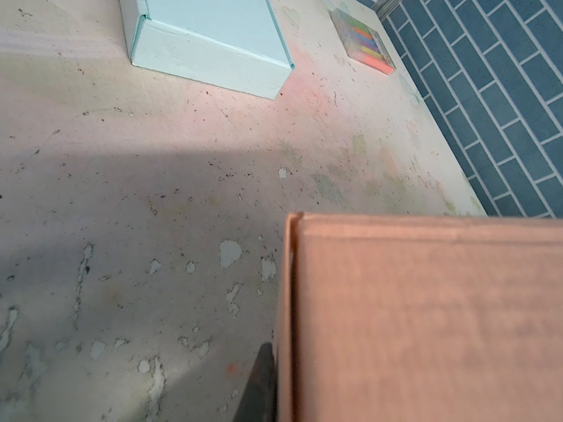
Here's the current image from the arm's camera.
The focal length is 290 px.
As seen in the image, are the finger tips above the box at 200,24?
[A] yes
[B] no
B
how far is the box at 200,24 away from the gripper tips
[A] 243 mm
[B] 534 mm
A
